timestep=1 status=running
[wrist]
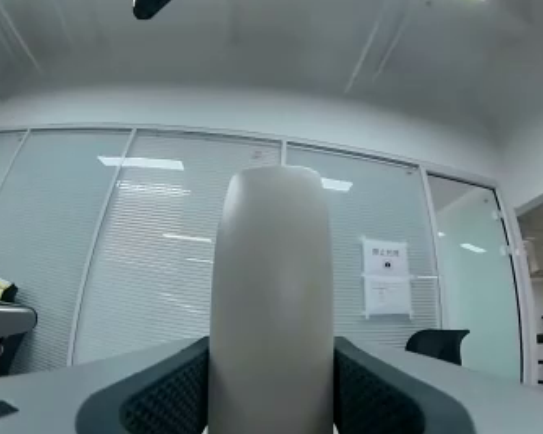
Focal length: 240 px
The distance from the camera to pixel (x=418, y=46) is 6.0 feet.
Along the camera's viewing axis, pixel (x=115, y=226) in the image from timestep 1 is 4.4 feet out.
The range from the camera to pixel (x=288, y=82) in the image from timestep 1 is 6.3 feet.
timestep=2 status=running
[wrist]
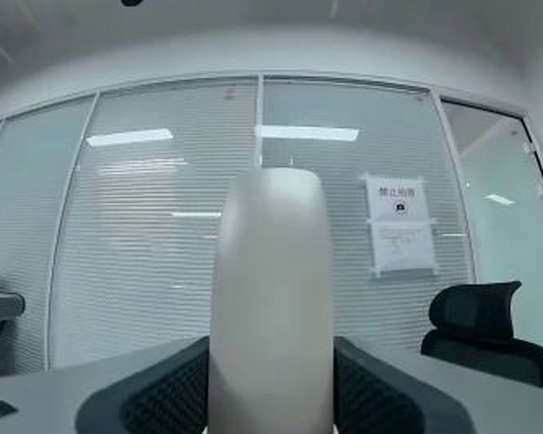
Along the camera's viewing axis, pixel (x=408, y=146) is 3.9 feet out.
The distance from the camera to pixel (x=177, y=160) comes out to 3.9 feet.
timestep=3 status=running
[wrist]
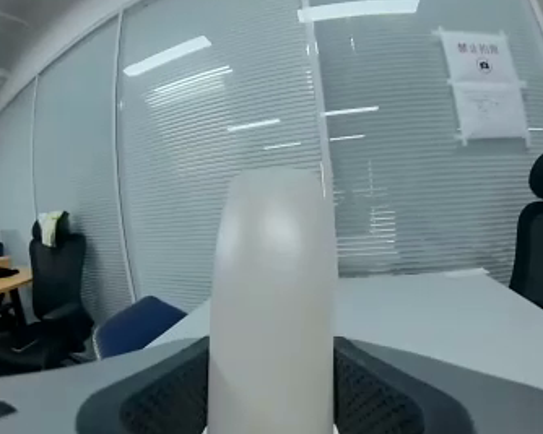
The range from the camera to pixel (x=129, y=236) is 4.1 feet.
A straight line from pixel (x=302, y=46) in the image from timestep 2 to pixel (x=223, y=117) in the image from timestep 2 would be 2.4 feet long.
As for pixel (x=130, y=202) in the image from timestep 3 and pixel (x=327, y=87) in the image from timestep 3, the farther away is pixel (x=130, y=202) in the image from timestep 3.
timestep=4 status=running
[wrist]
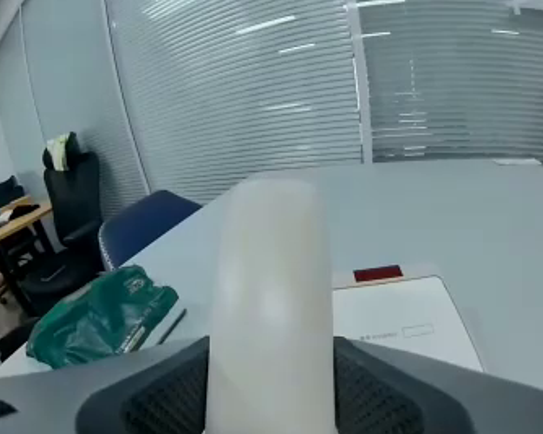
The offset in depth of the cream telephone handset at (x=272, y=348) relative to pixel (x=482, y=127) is -1.8 feet.
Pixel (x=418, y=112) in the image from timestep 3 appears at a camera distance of 2.6 feet.
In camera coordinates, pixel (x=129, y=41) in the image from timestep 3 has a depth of 3.8 feet.
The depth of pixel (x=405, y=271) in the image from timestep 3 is 2.8 feet.
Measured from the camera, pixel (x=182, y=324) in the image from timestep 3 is 2.1 feet away.
